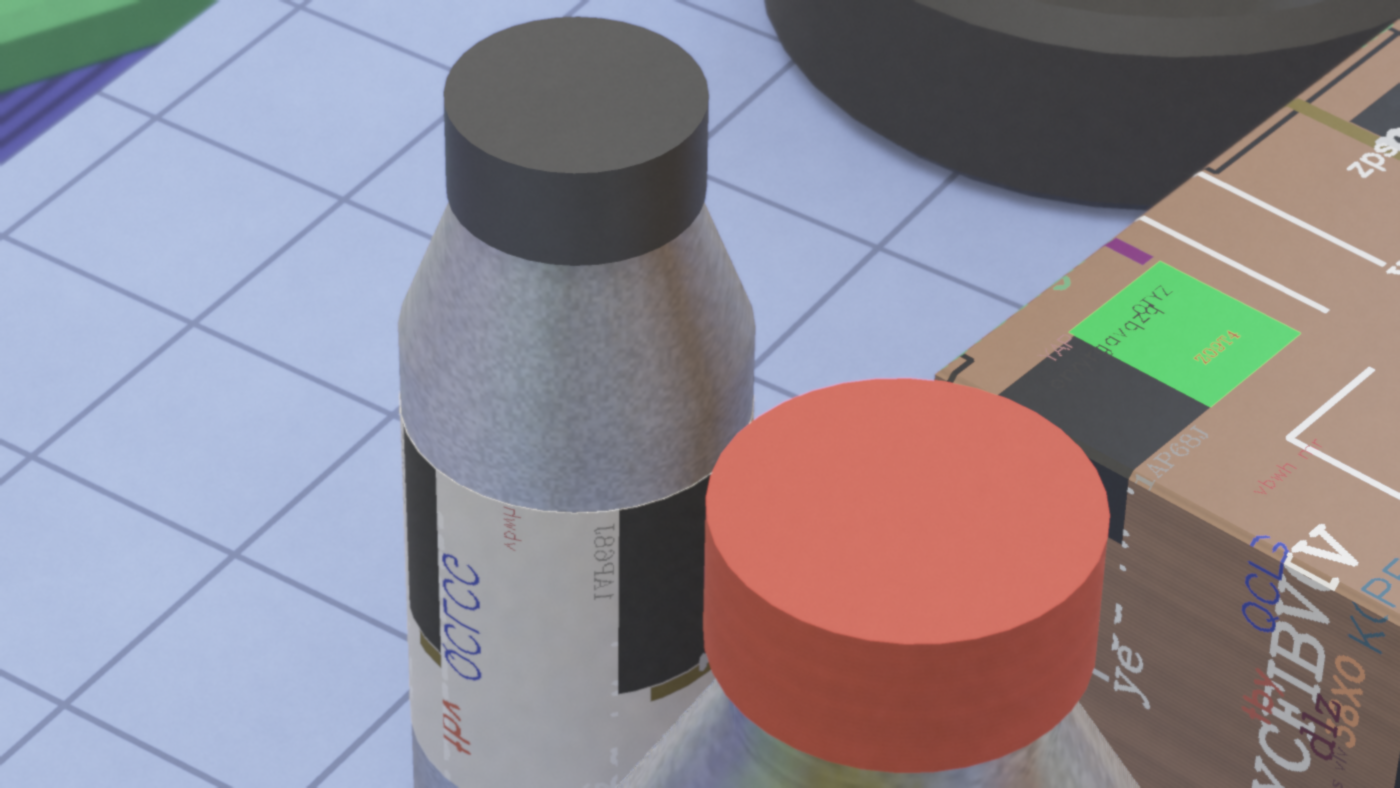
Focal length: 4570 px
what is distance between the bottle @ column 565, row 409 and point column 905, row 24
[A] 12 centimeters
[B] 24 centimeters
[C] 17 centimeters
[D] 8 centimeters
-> [C]
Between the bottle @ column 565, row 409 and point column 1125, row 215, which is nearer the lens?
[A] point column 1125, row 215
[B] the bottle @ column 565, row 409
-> [B]
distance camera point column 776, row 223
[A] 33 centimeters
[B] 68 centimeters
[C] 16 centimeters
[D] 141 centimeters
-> [B]
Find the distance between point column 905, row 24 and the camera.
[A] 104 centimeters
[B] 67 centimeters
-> [B]
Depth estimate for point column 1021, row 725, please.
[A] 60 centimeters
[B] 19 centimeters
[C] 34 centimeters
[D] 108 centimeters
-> [C]
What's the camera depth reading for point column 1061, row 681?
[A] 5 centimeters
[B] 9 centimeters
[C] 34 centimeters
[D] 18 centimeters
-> [C]
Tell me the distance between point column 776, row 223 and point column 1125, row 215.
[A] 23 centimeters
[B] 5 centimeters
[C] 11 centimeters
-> [B]
